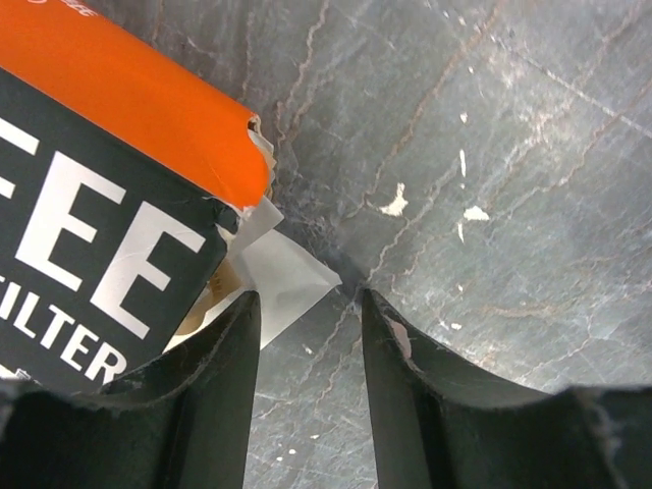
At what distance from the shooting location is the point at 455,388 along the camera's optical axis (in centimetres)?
7.1

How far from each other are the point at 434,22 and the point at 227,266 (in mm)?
91

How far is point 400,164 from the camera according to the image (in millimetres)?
131

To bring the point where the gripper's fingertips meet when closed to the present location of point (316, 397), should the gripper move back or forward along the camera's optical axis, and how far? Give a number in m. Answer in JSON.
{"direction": "forward", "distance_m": 0.023}

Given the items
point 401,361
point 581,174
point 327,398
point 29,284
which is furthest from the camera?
point 327,398

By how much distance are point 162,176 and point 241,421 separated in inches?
2.35

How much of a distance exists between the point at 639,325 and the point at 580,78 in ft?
0.297

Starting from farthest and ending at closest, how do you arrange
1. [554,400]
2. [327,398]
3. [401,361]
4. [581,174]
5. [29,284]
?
[327,398] → [581,174] → [29,284] → [401,361] → [554,400]

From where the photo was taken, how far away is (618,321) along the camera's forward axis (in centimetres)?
15.4

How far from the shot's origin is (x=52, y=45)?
88 millimetres

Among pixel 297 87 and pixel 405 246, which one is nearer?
pixel 297 87

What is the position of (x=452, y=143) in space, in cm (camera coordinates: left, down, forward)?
(-3.6, -2.9, 12.8)

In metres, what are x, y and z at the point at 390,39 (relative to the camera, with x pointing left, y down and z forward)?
(-0.017, -0.054, 0.116)

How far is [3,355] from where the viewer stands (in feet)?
0.392

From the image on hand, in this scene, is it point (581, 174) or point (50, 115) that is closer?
point (50, 115)

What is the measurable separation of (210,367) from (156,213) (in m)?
0.038

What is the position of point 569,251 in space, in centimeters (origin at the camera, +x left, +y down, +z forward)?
(-7.8, 0.2, 14.2)

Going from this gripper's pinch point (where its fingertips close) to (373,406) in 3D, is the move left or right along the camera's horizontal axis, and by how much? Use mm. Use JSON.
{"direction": "right", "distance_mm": 18}

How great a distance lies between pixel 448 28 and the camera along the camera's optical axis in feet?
0.375

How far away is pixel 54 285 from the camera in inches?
4.29

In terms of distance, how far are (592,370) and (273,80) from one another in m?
0.152

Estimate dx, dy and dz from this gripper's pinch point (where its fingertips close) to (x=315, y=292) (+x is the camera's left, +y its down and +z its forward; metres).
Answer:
(-0.002, -0.003, 0.001)

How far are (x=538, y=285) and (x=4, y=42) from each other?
6.24 inches

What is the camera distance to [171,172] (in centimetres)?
9.4

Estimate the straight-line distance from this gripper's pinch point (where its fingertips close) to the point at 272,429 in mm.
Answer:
67

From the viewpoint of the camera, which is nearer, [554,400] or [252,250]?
[554,400]

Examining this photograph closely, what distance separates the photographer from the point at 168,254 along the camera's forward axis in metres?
0.104
